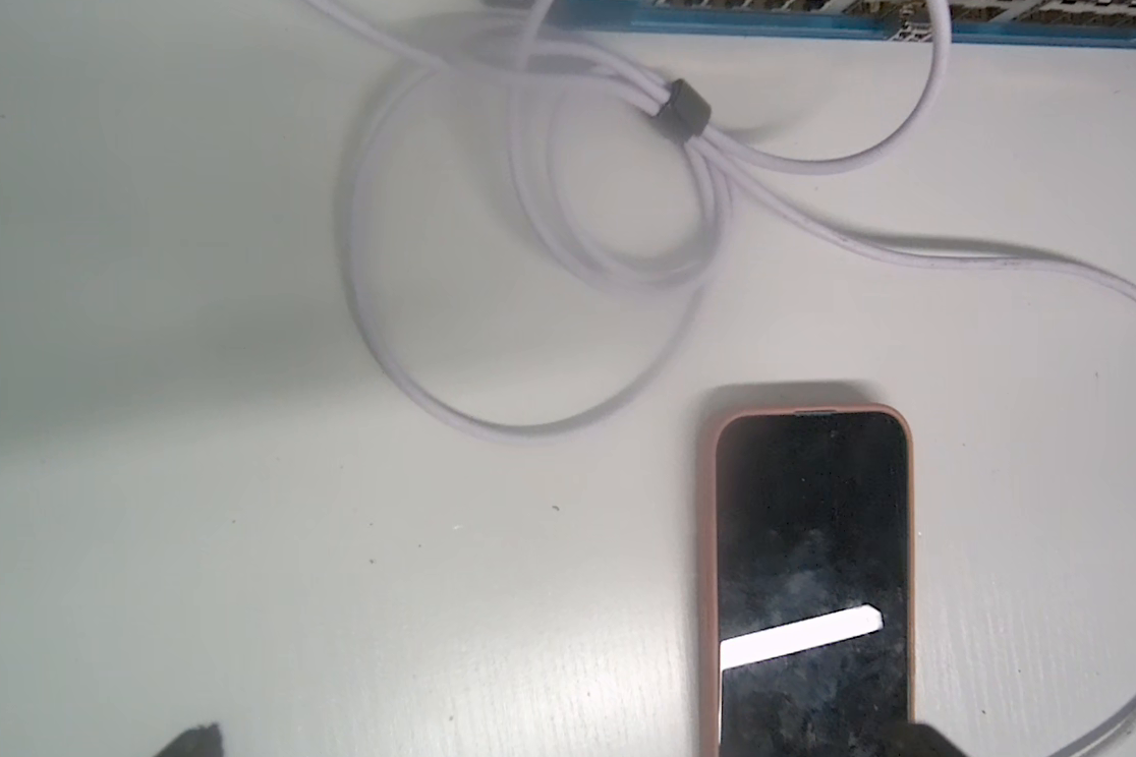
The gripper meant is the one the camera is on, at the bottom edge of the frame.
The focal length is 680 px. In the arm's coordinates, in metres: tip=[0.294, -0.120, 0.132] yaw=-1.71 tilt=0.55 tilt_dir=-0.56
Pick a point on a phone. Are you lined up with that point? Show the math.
Phone: pixel (809, 489)
Going straight down, the gripper lands at: (460, 552)
Gap right in the image ≈ 0.113 m
Gap up in the image ≈ 0.016 m
Image right, in the arm's axes = (cos(yaw), sin(yaw)) = (cos(-1.71), sin(-1.71)) = (-0.139, -0.990)
Image up, in the arm's axes = (-sin(yaw), cos(yaw)) = (0.990, -0.139)
Move = gap right · image right + gap up · image up = 0.113 · (-0.139, -0.990) + 0.016 · (0.990, -0.139) = (0.000, -0.114) m
Target = tip + move = (0.294, -0.120) + (0.000, -0.114) = (0.294, -0.234) m
Distance to move = √(0.000² + (-0.114)²) = 0.114 m
Lined up (within 0.02 m)? 0.114 ≥ 0.02, so no
